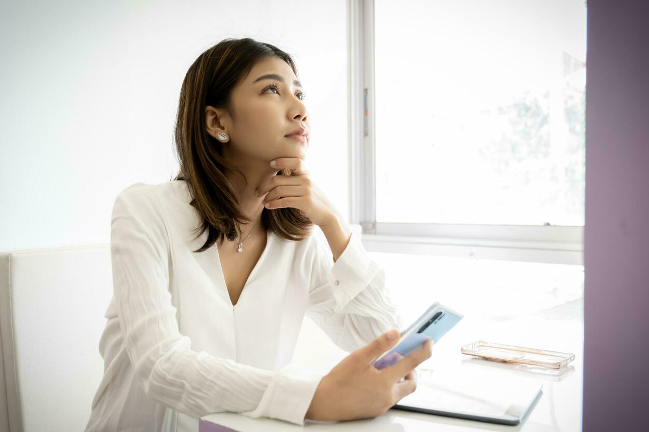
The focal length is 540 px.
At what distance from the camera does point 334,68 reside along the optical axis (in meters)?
2.67

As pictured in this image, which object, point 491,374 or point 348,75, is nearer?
point 491,374

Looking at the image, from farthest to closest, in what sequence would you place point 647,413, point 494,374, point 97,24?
point 97,24
point 494,374
point 647,413

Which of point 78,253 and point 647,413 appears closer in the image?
point 647,413

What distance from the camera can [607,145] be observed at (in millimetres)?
406

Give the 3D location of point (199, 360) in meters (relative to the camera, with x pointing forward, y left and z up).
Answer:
(0.79, 0.19, -0.21)

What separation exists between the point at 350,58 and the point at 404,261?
1.07 metres

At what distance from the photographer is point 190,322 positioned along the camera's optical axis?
1.06 metres

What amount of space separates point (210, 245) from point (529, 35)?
165cm

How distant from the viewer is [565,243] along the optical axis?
1.99 meters

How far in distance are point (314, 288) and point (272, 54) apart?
57 centimetres

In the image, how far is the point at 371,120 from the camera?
2.81m

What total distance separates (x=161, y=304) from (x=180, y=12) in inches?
56.2

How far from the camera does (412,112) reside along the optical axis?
2.62 m

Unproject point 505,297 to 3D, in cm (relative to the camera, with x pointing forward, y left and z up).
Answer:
(217, -73, -33)

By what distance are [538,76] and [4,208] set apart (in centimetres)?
189

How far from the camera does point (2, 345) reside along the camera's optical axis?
1381 millimetres

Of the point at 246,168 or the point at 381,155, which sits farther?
the point at 381,155

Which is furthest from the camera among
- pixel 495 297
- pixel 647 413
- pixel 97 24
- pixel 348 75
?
pixel 348 75

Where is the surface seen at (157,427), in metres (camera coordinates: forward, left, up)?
(1.04, 0.33, -0.41)

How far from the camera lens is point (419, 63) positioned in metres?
2.57

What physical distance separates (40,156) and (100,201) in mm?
218

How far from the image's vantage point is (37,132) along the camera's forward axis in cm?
155
